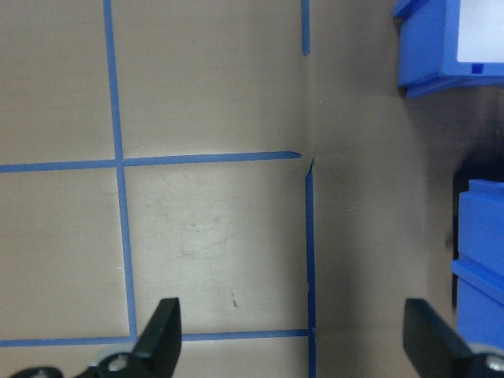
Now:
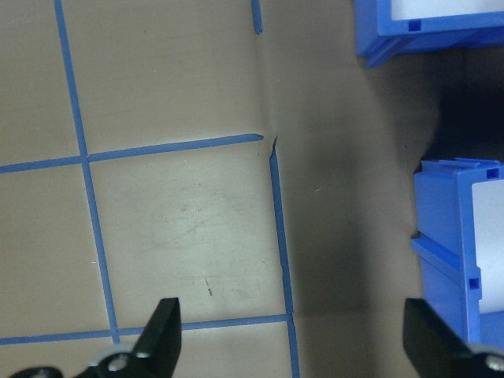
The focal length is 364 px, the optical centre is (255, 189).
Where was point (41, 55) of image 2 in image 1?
[84, 55]
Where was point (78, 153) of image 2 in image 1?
[113, 157]
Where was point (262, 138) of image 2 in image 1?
[300, 156]
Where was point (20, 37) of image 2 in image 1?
[63, 35]
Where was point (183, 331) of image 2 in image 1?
[205, 342]
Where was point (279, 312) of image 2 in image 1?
[302, 326]
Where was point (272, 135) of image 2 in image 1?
[310, 154]
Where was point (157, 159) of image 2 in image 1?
[193, 169]
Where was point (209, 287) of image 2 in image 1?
[234, 298]
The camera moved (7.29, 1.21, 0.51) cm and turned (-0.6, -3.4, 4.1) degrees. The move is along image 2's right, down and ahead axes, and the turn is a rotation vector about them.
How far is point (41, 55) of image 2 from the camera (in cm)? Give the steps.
In image 1: (84, 55)
Lens distortion: small
With the camera's turn undone = (84, 55) rotated by (0.6, 3.4, -4.1) degrees = (100, 66)
Disparity in x = 100 - 41 = 59 px
Pixels from centre = 100 - 255 = -155 px
Depth = (focal length * move right - pixels from centre * move ahead) / disparity = (364 * 7.29 - (-155) * 0.51) / 59 = (2653.56 - (-79.05)) / 59 = 2732.61 / 59 = 46.3 cm
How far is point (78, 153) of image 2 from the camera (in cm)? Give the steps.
In image 1: (113, 157)
Lens distortion: small
With the camera's turn undone = (113, 157) rotated by (0.6, 3.4, -4.1) degrees = (135, 163)
Disparity in x = 135 - 78 = 57 px
Pixels from centre = 135 - 255 = -120 px
Depth = (focal length * move right - pixels from centre * move ahead) / disparity = (364 * 7.29 - (-120) * 0.51) / 57 = (2653.56 - (-61.2)) / 57 = 2714.76 / 57 = 47.6 cm
